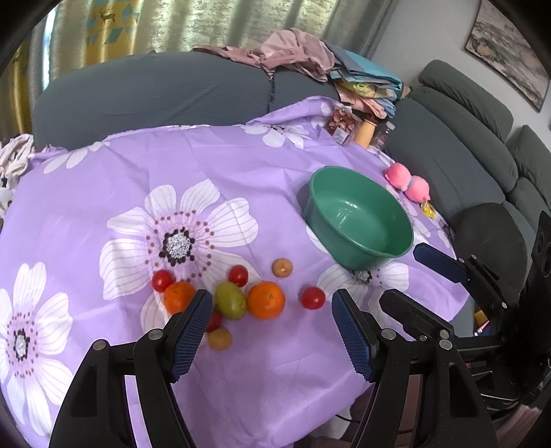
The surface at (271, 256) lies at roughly 0.30 metres from the camera.
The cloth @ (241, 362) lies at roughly 0.20 metres from the camera.
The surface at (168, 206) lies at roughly 0.28 metres from the camera.
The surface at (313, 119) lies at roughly 0.65 metres from the camera.
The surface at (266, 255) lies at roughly 0.30 metres from the camera.
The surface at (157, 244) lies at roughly 0.24 metres from the camera.
